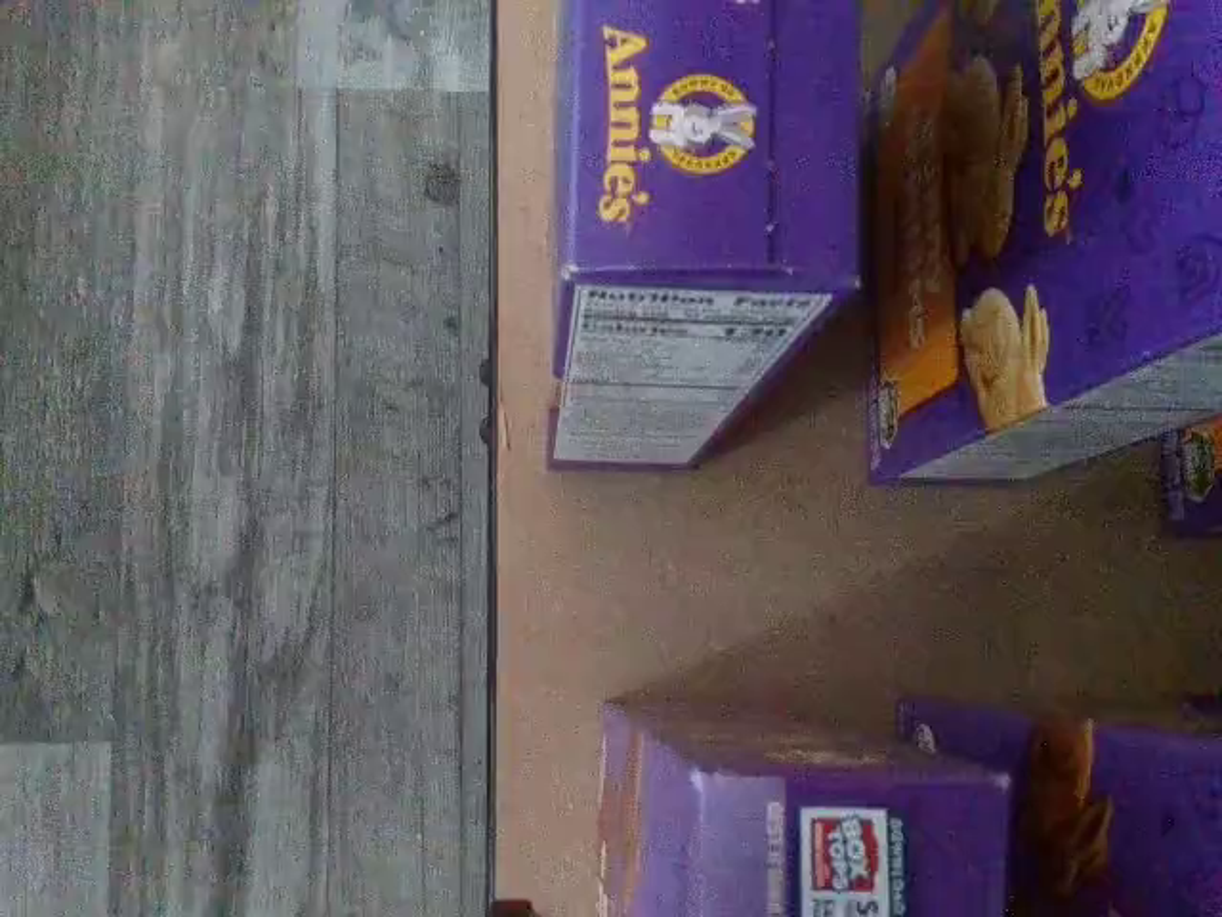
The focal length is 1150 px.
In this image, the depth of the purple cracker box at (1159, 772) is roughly 21 centimeters.
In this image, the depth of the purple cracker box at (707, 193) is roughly 18 centimeters.
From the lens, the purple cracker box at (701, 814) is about 16 centimeters away.
